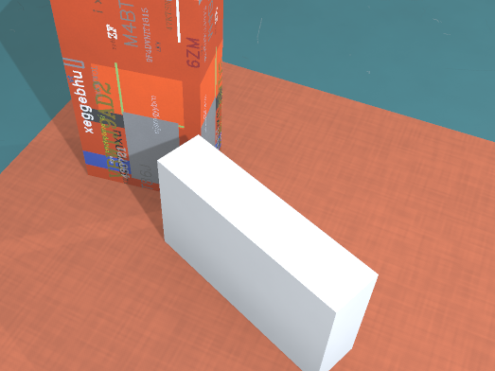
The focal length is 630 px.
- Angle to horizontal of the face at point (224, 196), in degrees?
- approx. 0 deg
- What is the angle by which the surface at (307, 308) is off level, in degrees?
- approx. 90 deg
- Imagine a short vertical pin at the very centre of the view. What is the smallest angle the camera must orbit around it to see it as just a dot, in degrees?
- approx. 42 deg
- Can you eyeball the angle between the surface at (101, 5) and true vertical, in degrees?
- approx. 0 deg
